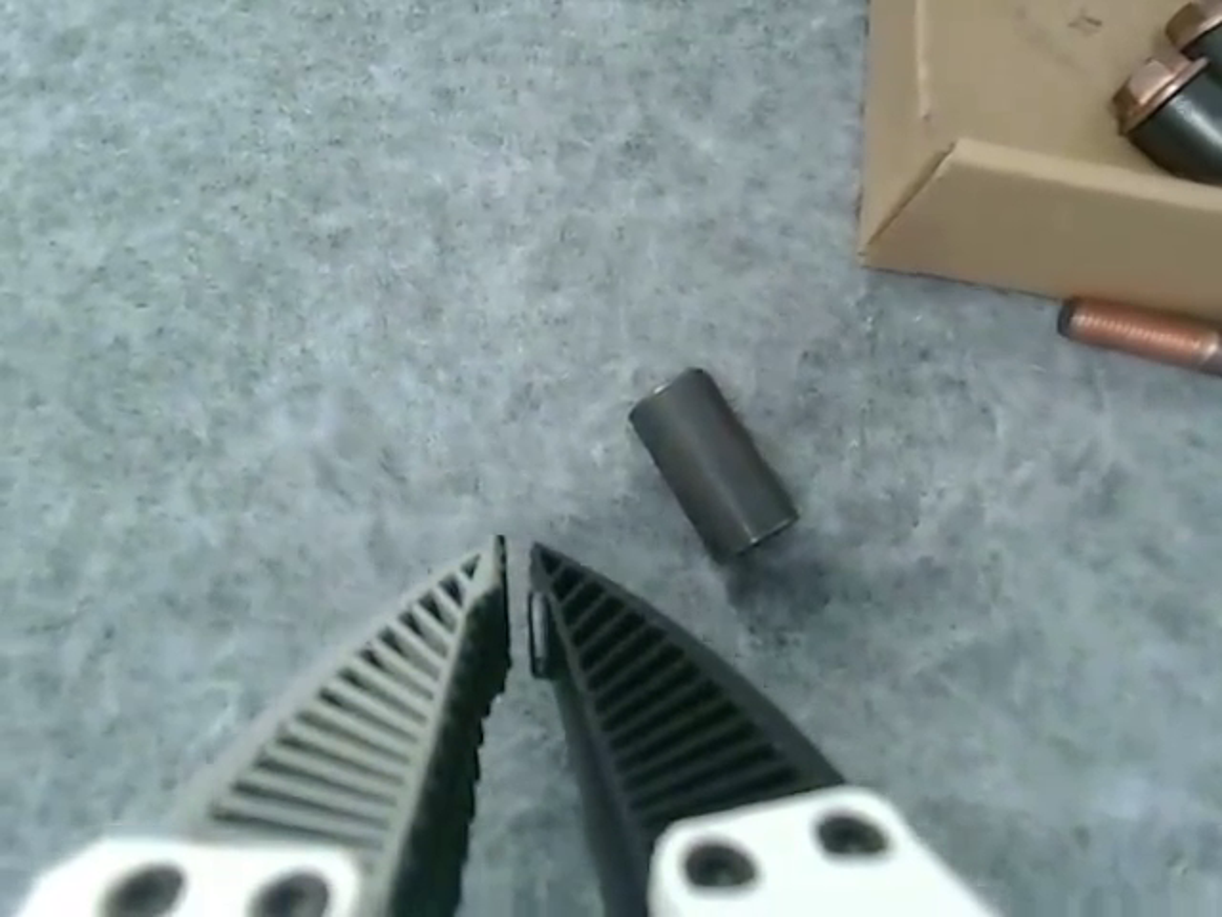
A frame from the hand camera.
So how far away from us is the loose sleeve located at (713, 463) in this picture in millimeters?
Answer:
Looks like 159 millimetres.
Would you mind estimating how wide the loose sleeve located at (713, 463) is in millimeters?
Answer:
It's about 18 millimetres across.
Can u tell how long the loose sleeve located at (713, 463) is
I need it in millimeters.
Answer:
I make the loose sleeve located at (713, 463) about 34 millimetres.
